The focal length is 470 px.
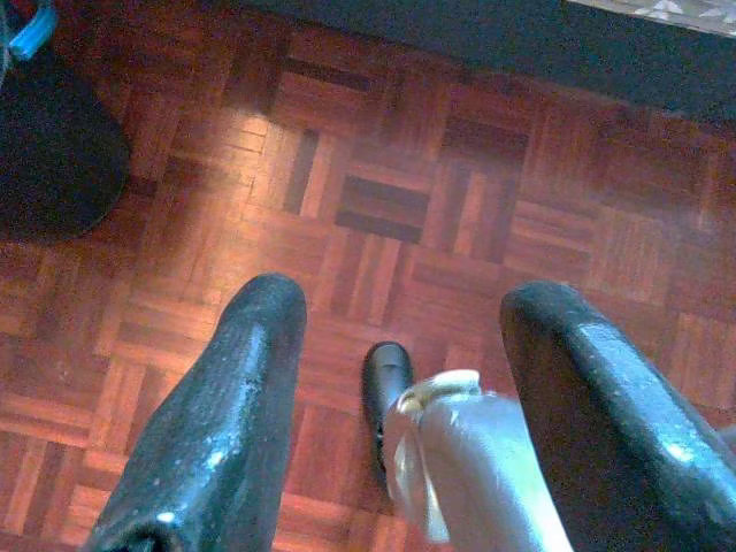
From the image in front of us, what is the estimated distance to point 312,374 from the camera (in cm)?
64.3

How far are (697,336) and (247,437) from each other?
82.0 centimetres

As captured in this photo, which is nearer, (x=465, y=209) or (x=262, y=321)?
(x=262, y=321)

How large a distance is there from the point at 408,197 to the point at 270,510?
635 mm

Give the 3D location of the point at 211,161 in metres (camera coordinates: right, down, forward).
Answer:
(-0.230, -0.162, 0.665)

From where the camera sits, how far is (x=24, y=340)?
630mm

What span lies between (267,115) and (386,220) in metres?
0.23

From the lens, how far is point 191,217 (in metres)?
0.65

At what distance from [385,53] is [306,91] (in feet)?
0.44

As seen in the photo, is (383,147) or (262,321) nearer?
(262,321)

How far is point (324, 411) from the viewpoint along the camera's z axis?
2.100ft

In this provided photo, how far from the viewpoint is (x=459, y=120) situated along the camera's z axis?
0.70m

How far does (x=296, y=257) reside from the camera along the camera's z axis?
0.66m

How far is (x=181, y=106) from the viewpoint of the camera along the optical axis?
673mm

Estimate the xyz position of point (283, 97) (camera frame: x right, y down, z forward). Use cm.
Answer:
(-12.9, -26.1, 68.2)

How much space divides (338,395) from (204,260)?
0.27m

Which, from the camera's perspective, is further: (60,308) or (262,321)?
(60,308)

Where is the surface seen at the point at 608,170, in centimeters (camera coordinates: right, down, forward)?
(36.6, -16.0, 71.0)

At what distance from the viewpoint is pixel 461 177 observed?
2.268 feet

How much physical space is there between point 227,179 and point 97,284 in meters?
0.23

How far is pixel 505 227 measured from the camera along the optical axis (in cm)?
68.9
